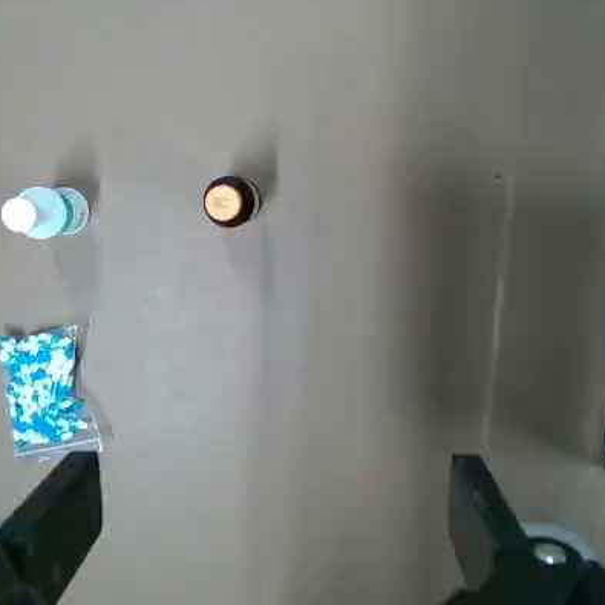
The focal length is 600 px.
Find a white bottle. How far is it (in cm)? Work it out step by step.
Position in the image: (40, 212)
Opposite edges: (45, 187), (45, 238)
Span in pixels = 238 - 187 = 51 px
Physical span: about 4.4 cm
Distance from the camera = focal length * physical span / span in pixels = 600 * 4.4 / 51 = 51.8 cm
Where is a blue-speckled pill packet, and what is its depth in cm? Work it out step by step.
Position in the image: (51, 418)
Opposite edges: (6, 402), (75, 387)
Span in pixels = sqrt((75 - 6)^2 + (402 - 387)^2) = 71 px
Physical span: about 7.3 cm
Distance from the camera = focal length * physical span / span in pixels = 600 * 7.3 / 71 = 61.7 cm
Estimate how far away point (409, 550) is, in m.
0.62
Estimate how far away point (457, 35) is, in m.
0.56
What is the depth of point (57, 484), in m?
0.12
